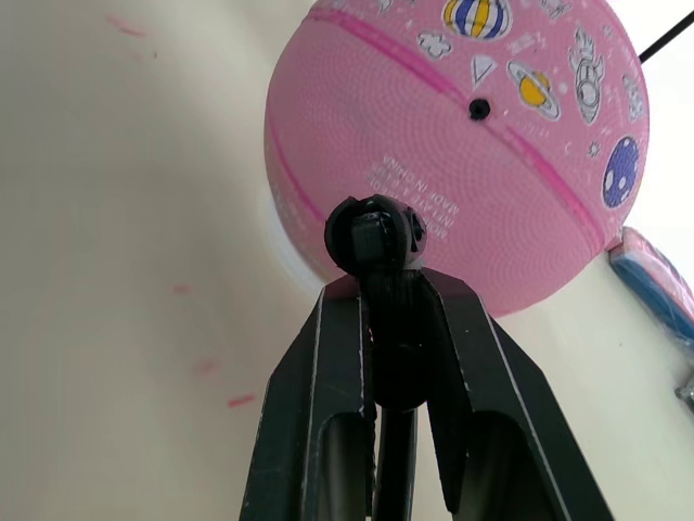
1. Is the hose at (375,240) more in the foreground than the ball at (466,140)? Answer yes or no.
yes
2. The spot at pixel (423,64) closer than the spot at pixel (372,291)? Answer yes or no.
no
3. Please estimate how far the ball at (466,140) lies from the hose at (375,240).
Around 2.5 inches.
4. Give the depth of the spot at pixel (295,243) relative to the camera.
It's roughly 6.9 inches from the lens.
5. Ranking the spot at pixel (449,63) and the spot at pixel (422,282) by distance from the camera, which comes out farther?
the spot at pixel (449,63)
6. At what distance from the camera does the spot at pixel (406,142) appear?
Somewhere near 5.3 inches.
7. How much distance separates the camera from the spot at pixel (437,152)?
5.2 inches or so.
